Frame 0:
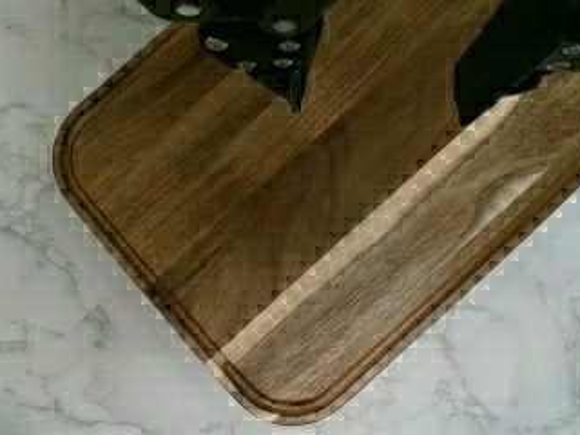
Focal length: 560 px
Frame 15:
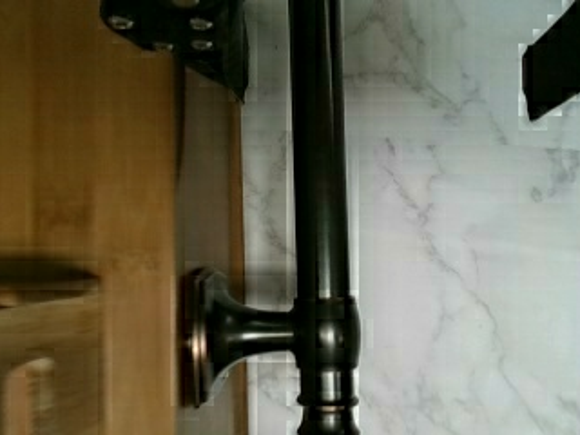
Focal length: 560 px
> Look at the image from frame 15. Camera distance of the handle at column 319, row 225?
21.7 cm
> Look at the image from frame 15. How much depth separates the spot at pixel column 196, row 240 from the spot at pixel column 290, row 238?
9.5 cm
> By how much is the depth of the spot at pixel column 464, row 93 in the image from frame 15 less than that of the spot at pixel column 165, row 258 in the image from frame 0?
13.6 cm
